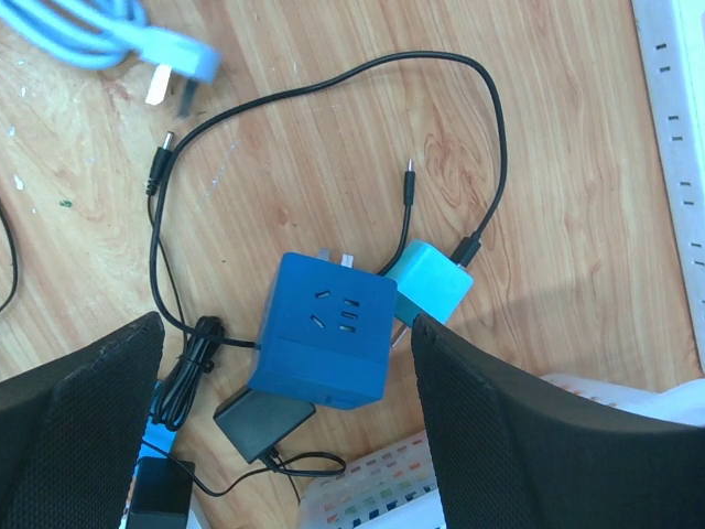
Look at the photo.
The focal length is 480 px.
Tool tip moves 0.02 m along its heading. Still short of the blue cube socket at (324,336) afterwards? Yes.
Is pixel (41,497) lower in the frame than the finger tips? Yes.
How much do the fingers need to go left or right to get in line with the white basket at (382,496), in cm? 4.6 cm right.
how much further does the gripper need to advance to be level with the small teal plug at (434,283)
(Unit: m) About 0.083 m.
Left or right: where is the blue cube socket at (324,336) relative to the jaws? Right.
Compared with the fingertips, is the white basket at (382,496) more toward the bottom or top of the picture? Bottom.
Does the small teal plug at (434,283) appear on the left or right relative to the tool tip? Right.
